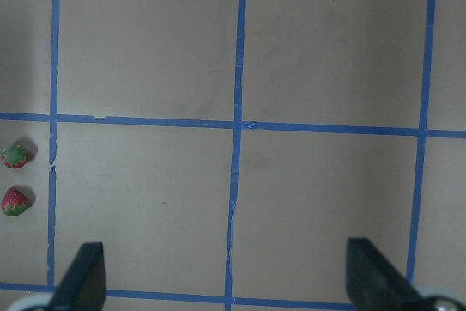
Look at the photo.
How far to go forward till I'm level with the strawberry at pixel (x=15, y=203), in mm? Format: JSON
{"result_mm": 345}

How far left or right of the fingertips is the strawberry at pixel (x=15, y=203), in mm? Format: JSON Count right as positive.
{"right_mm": -246}

